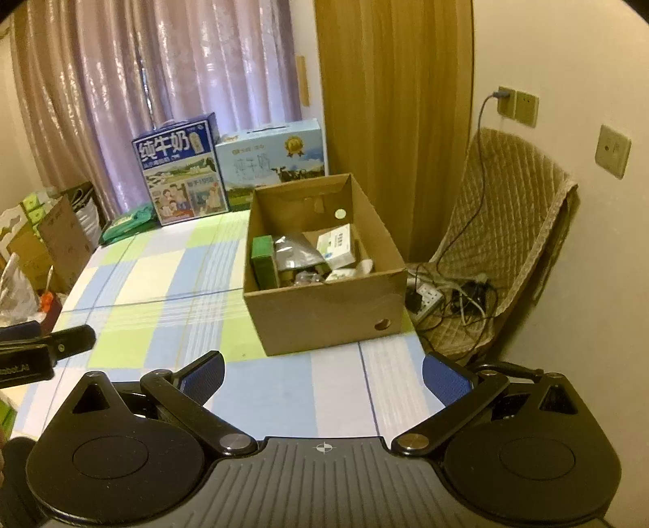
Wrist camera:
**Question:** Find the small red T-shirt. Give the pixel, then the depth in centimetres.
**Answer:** no small red T-shirt in view

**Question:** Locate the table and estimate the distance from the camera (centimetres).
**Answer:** (170, 280), 61.6 cm

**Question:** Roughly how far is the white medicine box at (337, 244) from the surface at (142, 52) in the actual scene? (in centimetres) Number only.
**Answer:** 158.5

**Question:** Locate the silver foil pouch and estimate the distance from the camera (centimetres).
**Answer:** (290, 254), 53.2 cm

